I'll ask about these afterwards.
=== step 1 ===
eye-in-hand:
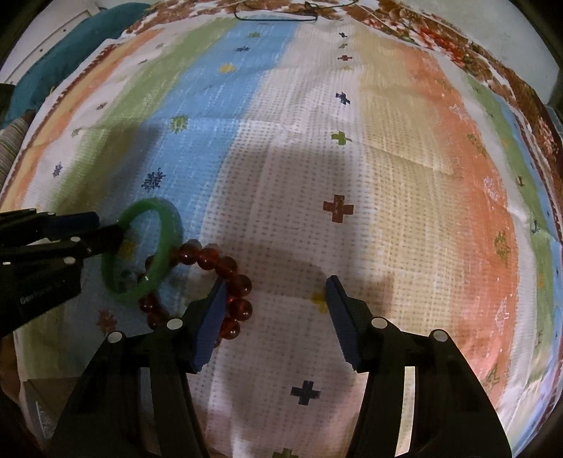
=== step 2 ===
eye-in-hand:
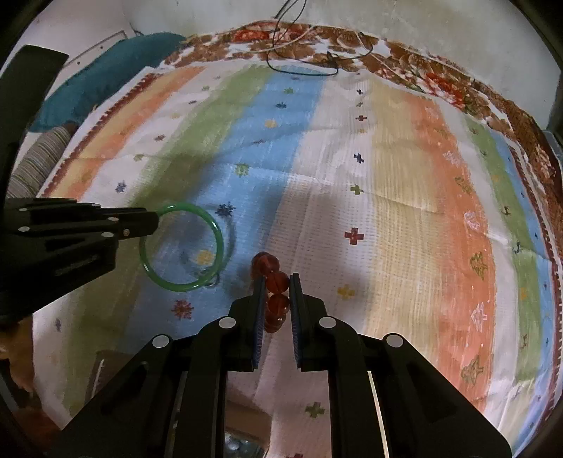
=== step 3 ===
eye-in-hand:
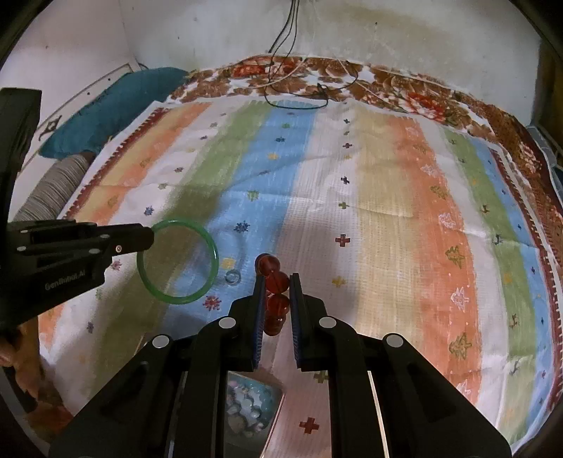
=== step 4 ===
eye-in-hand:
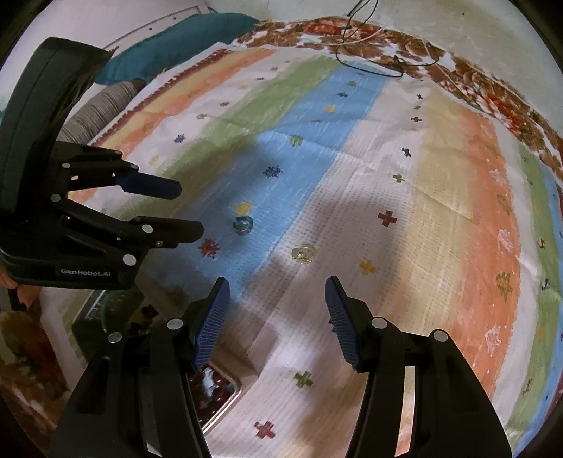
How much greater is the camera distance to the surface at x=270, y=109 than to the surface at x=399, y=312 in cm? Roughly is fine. 16 cm.
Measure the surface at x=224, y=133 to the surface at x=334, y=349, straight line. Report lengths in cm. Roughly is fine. 32 cm.
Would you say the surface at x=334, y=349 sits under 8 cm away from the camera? No.
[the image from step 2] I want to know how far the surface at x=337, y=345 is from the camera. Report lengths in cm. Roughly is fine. 7 cm.
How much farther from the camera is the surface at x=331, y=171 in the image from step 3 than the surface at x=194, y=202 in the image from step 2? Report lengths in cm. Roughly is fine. 11 cm.
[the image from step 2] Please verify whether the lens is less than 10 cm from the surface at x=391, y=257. No.
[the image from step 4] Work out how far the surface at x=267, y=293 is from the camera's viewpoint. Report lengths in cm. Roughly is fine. 19 cm.
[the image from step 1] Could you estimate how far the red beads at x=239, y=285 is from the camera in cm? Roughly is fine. 12 cm.
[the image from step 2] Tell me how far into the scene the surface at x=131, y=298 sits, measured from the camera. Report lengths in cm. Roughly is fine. 18 cm.
